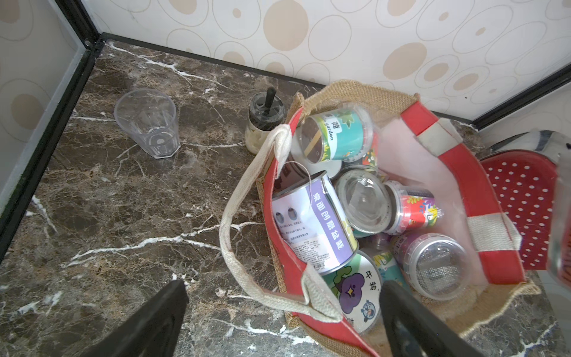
Of the red-label jar at x=414, y=206 or the purple-white jar at x=315, y=222, which would a right-moving sweep hit last?
1: the red-label jar
2: the purple-white jar

1

If this image were shown on a transparent display and viewed from its front, is the black-topped shaker to the right or left of the purple-cartoon lid?
1: right
2: left

2

Horizontally in the camera view, the space between the black-topped shaker and the purple-cartoon lid lies on which side of the black-topped shaker, right or left?
1: left
2: right

2

Pulled directly away from the camera, would the purple-white jar at x=315, y=222 lead the way ahead of the black-topped shaker?
1: yes
2: no

2

